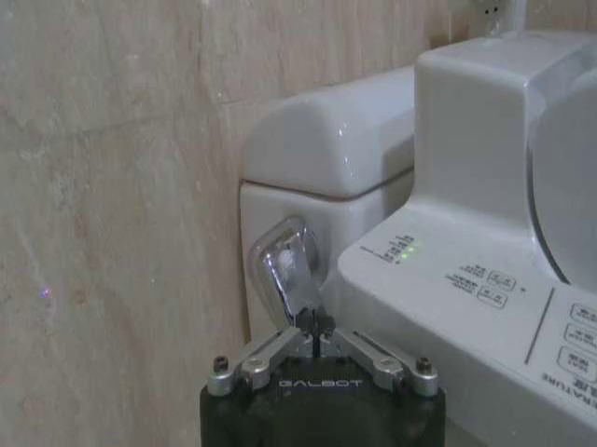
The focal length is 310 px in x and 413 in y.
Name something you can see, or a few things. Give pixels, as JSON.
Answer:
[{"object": "chrome flush lever", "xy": [287, 272]}]

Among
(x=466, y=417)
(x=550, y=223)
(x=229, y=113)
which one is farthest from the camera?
(x=229, y=113)

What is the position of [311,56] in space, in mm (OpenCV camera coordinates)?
(17, -165, 381)

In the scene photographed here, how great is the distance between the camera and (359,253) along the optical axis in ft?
0.672

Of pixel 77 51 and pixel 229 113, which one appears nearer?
pixel 77 51

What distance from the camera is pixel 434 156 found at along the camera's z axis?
0.227m

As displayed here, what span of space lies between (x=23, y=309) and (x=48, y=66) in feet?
0.429

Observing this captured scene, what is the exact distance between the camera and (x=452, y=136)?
0.215m

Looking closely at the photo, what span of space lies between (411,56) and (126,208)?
0.523 metres

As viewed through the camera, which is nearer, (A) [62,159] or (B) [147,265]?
(A) [62,159]

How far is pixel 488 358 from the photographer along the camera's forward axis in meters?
0.144

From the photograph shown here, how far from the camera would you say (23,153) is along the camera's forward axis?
0.207 metres

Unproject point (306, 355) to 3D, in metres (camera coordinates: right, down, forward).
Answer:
(0.004, 0.050, 0.160)

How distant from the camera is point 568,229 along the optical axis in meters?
0.183

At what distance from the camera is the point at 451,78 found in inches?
8.13

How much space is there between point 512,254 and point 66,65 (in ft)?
1.058

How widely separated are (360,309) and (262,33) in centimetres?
25.6

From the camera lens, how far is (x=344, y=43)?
16.78 inches
